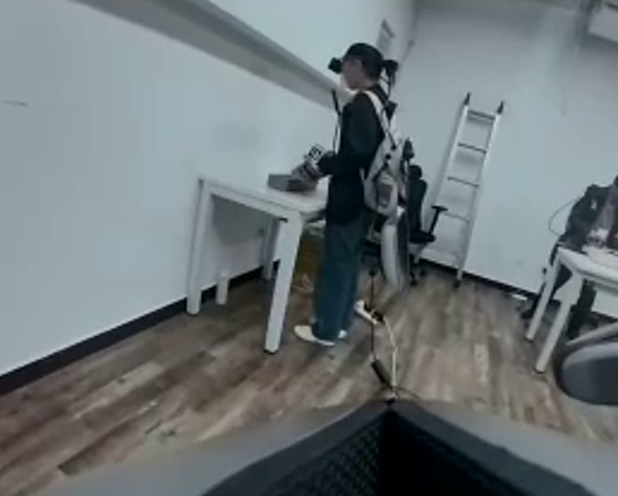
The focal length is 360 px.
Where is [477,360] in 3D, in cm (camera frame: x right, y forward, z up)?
(106.1, 211.5, -74.7)

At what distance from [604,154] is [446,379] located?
3.039 m

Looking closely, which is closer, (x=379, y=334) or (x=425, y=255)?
(x=379, y=334)

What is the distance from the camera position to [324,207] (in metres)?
1.813

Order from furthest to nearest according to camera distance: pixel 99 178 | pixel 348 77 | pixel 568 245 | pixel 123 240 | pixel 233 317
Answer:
1. pixel 568 245
2. pixel 233 317
3. pixel 348 77
4. pixel 123 240
5. pixel 99 178

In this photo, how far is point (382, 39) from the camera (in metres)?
2.949

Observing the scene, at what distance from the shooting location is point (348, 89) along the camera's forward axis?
1.771 metres

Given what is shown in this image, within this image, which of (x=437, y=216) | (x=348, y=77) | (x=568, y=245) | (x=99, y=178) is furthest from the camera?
(x=437, y=216)

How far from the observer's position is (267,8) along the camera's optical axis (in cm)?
157.2

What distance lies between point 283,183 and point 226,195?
292 millimetres

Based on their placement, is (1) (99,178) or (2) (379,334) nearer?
(1) (99,178)

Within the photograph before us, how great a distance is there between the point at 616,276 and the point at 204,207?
2.475 m

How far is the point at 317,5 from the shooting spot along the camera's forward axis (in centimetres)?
191.3

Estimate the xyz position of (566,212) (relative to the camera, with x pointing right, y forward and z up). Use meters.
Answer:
(2.664, 3.155, 0.364)

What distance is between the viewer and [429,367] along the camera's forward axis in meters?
1.964

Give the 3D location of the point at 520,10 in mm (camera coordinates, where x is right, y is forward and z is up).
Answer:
(2188, 3013, 2604)

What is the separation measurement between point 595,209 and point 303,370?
2514 mm

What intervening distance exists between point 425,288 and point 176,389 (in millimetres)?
2416

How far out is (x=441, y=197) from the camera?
368.3 centimetres

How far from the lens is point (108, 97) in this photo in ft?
3.978

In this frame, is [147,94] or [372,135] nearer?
[147,94]

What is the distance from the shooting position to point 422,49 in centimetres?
353.8

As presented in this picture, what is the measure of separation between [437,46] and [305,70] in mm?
2161
